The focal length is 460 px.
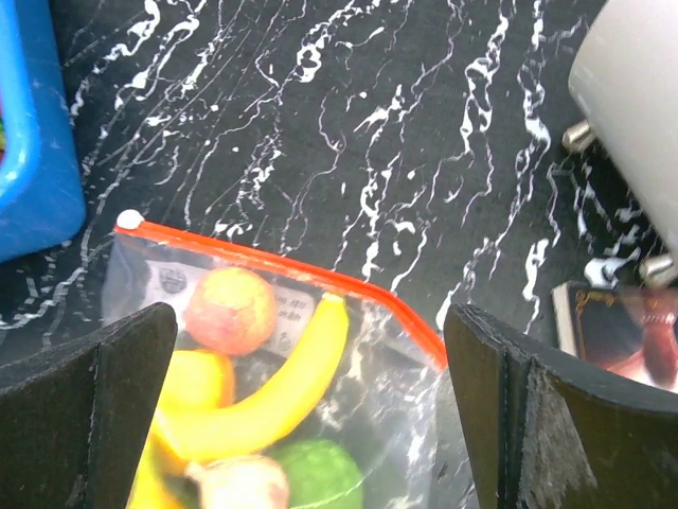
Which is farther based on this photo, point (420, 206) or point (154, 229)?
point (420, 206)

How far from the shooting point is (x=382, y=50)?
0.433 m

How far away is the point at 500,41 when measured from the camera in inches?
17.07

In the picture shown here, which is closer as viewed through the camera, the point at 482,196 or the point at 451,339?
the point at 451,339

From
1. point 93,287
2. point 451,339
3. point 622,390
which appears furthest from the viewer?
point 93,287

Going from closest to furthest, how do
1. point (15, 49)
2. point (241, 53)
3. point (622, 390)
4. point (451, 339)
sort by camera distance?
point (622, 390) → point (451, 339) → point (15, 49) → point (241, 53)

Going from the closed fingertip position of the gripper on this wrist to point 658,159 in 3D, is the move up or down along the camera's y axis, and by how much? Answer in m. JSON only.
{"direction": "up", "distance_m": 0.076}

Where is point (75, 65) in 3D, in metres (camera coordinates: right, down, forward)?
(-0.251, -0.180, 0.433)

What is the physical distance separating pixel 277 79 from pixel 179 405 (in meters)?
0.299

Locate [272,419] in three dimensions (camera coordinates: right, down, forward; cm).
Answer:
(-3.8, 9.6, 26.4)

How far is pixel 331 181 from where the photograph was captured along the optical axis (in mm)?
392

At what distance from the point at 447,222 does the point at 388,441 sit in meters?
0.177

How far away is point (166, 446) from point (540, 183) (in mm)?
341

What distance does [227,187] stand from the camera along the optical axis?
39.2 cm

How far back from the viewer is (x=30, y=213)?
0.310 meters

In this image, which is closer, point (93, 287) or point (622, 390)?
point (622, 390)

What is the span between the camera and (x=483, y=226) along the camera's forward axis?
37.8 cm

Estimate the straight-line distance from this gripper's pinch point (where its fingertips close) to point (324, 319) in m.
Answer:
0.167

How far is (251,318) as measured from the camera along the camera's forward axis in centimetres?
30.8

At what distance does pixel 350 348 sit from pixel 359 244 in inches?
3.30

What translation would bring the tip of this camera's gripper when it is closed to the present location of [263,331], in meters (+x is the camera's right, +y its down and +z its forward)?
(-0.042, 0.034, 0.167)

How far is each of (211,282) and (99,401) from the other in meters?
0.223

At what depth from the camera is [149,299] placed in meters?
0.350

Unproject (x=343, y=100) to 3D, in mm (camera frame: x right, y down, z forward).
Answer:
(4, -139, 417)

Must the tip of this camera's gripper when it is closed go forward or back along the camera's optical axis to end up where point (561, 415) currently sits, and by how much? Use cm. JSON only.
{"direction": "back", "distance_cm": 7.2}

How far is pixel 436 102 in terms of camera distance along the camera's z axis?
414 millimetres

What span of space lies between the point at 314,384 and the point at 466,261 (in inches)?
6.40
